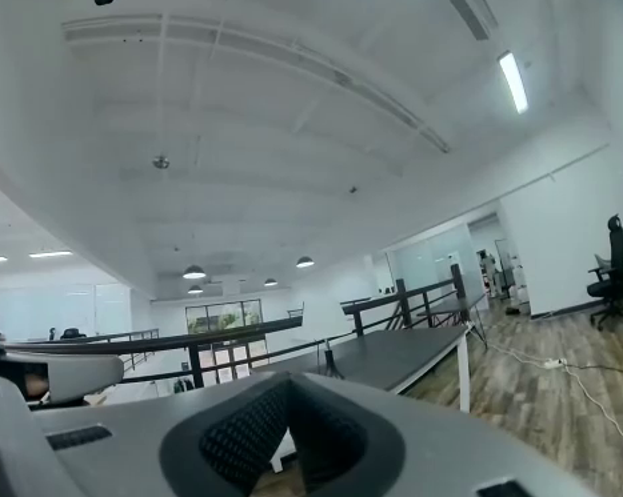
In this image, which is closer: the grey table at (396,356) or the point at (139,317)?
The grey table at (396,356).
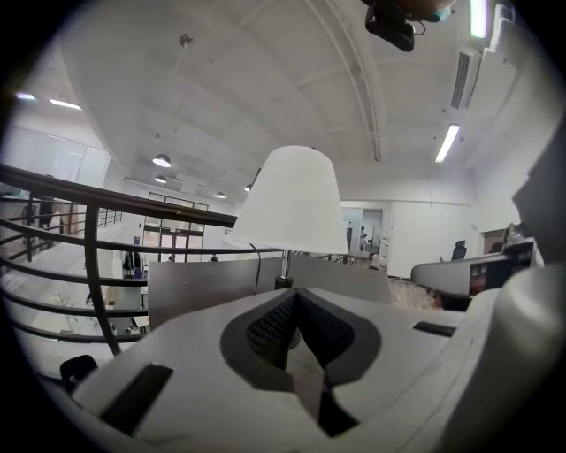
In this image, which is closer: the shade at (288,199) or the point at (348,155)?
The shade at (288,199).
